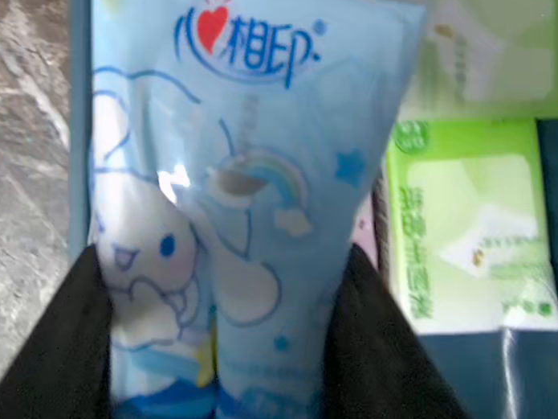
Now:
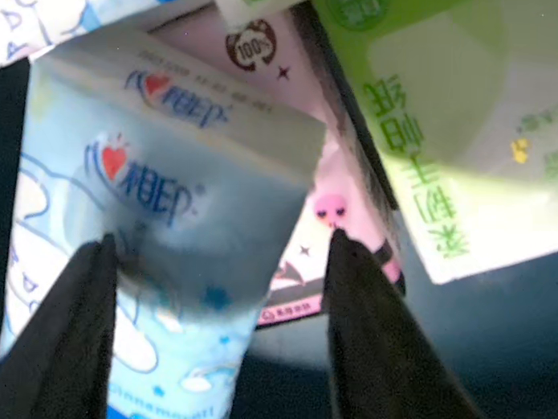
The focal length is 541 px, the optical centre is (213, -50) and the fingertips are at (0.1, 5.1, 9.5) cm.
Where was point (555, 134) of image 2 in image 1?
[499, 254]
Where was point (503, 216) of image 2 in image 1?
[456, 298]
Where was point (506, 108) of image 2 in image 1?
[476, 229]
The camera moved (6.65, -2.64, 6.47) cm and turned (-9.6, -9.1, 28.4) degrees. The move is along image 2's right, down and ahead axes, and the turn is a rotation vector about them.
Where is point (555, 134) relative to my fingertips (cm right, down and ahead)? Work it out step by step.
In image 1: (499, 254)
Lens distortion: small, but non-square pixels can throw off triangulation
Depth ≈ 10.2 cm
Right of the camera ≈ 6.5 cm
Down from the camera ≈ 3.2 cm
Offset = (right, down, depth) − fingertips = (6.5, 3.2, 10.2) − (0.1, 5.1, 9.5) = (6.4, -1.9, 0.7) cm
Between the fingers? no
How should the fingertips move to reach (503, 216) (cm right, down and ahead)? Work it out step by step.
In image 1: (456, 298)
Lens distortion: small, but non-square pixels can throw off triangulation
Depth ≈ 10.7 cm
Right of the camera ≈ 5.7 cm
Down from the camera ≈ 4.9 cm
Offset = (right, down, depth) − fingertips = (5.7, 4.9, 10.7) − (0.1, 5.1, 9.5) = (5.6, -0.2, 1.2) cm
Between the fingers? no
